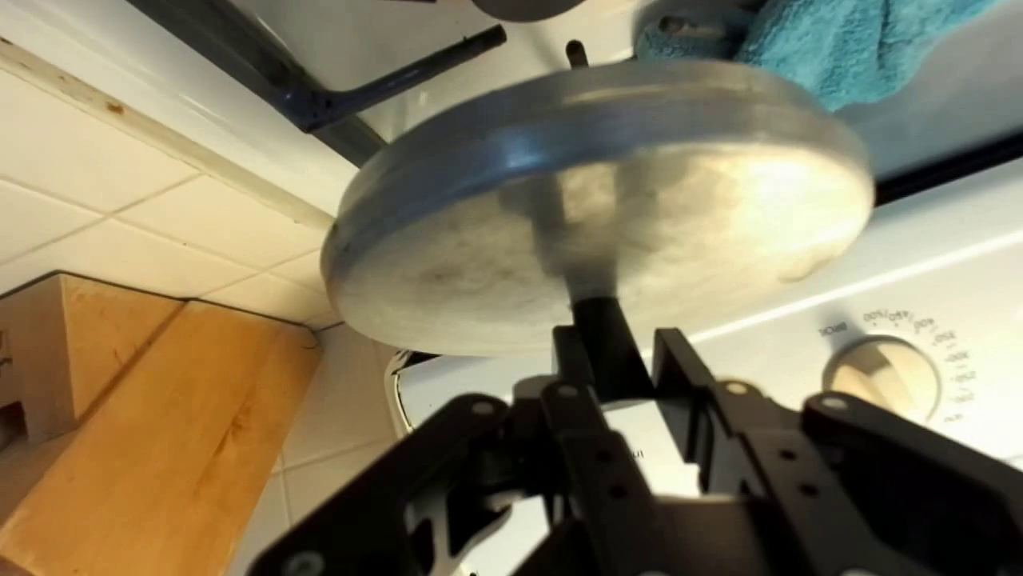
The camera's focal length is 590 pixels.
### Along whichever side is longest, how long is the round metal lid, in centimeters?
12.7 cm end to end.

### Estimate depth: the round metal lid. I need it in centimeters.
About 11.9 cm.

